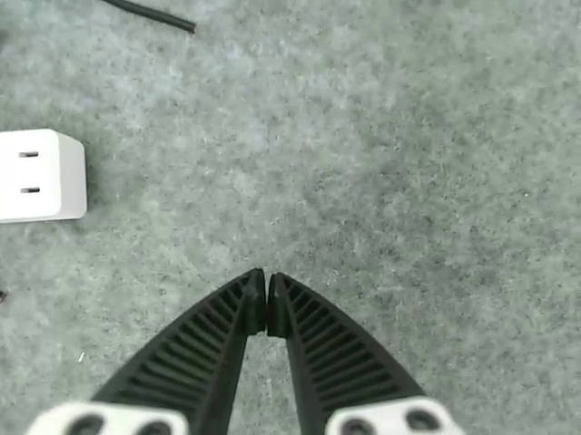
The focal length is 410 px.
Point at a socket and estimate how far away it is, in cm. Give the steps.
Position in the image: (41, 177)
Edges: (43, 129), (43, 220)
Size in pixels = 220 - 129 = 91 px
Actual size ≈ 3.1 cm
Distance from the camera = focal length · actual size / size in pixels = 410 · 3.1 / 91 = 14.0 cm
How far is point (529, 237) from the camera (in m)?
0.163
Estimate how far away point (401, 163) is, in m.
0.162
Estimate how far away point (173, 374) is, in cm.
8.6
